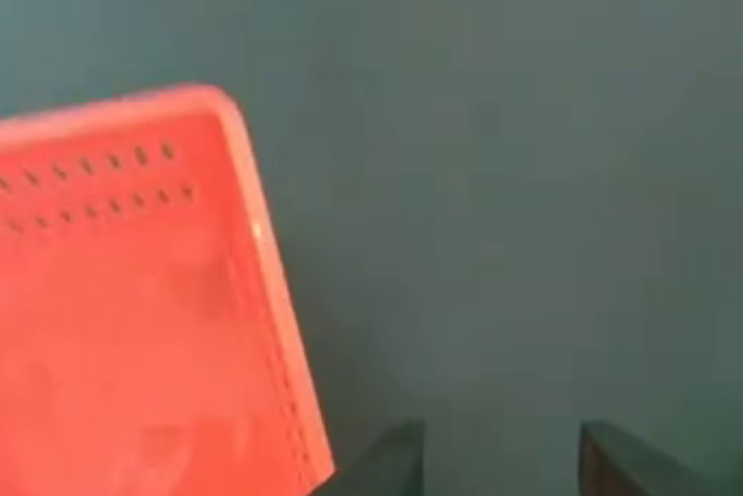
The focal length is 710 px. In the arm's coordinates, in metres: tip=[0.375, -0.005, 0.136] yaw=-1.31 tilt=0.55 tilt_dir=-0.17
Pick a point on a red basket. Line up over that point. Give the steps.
Red basket: pixel (35, 392)
Where the gripper would land: (370, 440)
Offset right in the image ~ -0.106 m
Offset up in the image ~ 0.016 m
Image right, in the arm's axes = (cos(yaw), sin(yaw)) = (cos(-1.31), sin(-1.31)) = (0.258, -0.966)
Image up, in the arm's axes = (-sin(yaw), cos(yaw)) = (0.966, 0.258)
Move = offset right * image right + offset up * image up = -0.106 * (0.258, -0.966) + 0.016 * (0.966, 0.258) = (-0.012, 0.107) m
New position = tip + move = (0.375, -0.005) + (-0.012, 0.107) = (0.363, 0.102) m
Length of the move = sqrt((-0.012)**2 + 0.107**2) = 0.108 m
Lined up before the move (within 0.02 m)? 0.108 >= 0.02, so no
